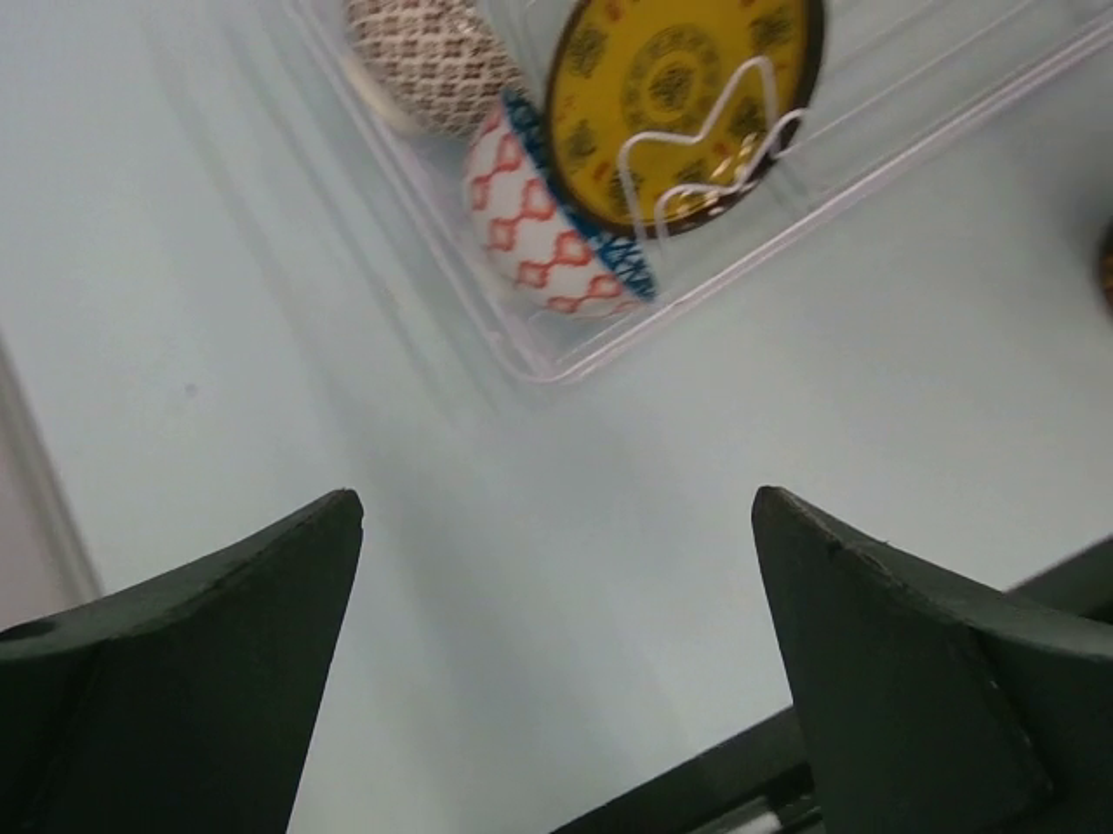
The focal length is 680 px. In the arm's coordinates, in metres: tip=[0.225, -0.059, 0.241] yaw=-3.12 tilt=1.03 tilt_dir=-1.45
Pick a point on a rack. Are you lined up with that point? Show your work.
Rack: pixel (522, 357)
Going straight down, the gripper lands at: (628, 513)
Gap right in the picture ≈ -0.059 m
Gap up in the picture ≈ 0.090 m
Picture right, in the arm's axes = (cos(yaw), sin(yaw)) = (cos(-3.12), sin(-3.12)) = (-1.000, -0.022)
Picture up, in the arm's axes = (-sin(yaw), cos(yaw)) = (0.022, -1.000)
Move = gap right × picture right + gap up × picture up = -0.059 × (-1.000, -0.022) + 0.090 × (0.022, -1.000) = (0.061, -0.089) m
Goal = tip + move = (0.225, -0.059) + (0.061, -0.089) = (0.286, -0.148) m
Length of the move = √(0.061² + (-0.089)²) = 0.108 m
Lined up (within 0.02 m)? 0.108 ≥ 0.02, so no
